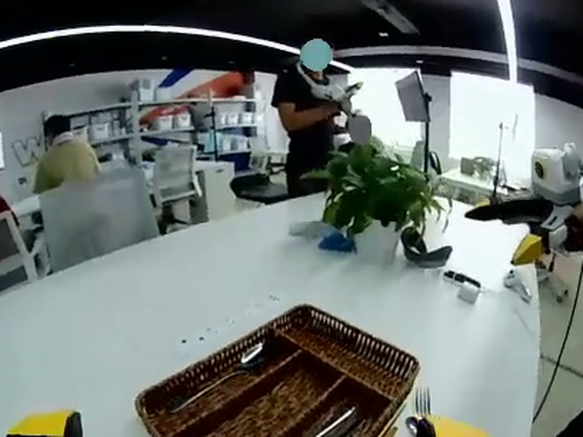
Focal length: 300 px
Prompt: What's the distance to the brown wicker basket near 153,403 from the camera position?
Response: 1 foot.

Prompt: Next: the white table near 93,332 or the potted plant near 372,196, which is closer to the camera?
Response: The white table.

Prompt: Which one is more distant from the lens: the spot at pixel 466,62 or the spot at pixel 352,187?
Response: The spot at pixel 466,62.

